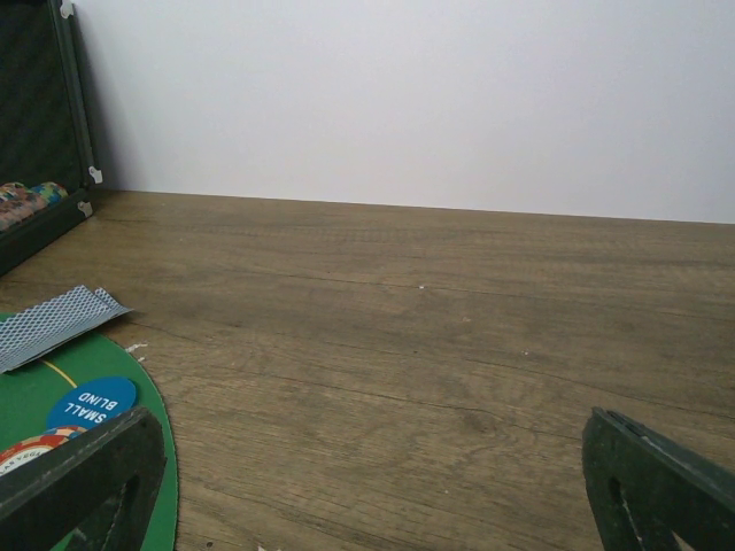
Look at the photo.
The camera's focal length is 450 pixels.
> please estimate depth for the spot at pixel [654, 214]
45.7 centimeters.
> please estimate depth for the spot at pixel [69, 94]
50.3 centimeters.
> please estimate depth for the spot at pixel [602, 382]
27.2 centimeters.
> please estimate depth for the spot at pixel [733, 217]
44.0 centimeters.
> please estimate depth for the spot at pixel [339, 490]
22.0 centimeters.
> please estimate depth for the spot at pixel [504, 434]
24.4 centimeters.
